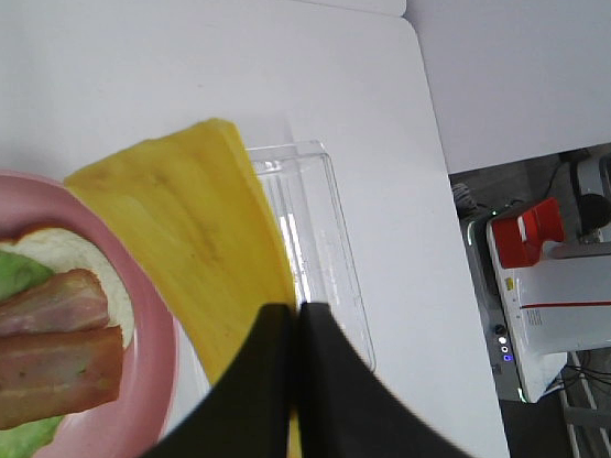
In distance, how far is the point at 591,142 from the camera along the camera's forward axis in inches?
23.00

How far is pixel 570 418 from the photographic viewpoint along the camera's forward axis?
9.004 ft

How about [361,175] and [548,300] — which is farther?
[548,300]

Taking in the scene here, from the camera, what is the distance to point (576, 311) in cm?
175.9

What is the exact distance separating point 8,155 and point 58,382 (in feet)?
0.444

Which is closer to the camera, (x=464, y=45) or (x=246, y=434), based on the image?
(x=246, y=434)

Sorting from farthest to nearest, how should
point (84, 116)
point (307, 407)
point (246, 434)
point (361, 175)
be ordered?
point (361, 175) → point (84, 116) → point (307, 407) → point (246, 434)

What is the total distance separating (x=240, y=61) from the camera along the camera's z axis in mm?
463

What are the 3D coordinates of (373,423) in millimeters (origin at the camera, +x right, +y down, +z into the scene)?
(9, 26, 75)

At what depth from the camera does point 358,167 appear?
0.562 meters

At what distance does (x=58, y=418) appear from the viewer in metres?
0.295

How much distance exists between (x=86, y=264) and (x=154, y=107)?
0.448ft

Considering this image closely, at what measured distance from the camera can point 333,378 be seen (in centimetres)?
8.7

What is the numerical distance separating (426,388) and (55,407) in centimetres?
41.1

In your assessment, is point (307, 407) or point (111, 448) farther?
point (111, 448)

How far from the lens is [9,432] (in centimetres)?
27.4

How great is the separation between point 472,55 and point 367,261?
11.56 inches

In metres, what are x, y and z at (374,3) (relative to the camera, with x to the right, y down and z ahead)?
(0.081, -0.264, 0.628)

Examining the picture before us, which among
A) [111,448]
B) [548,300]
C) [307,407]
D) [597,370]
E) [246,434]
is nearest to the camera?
[246,434]

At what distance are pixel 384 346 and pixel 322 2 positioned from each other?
35.8 centimetres

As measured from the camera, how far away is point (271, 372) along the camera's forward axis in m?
0.089

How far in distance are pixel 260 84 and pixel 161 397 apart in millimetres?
274

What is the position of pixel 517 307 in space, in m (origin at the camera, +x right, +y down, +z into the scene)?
(0.716, 0.264, 1.885)
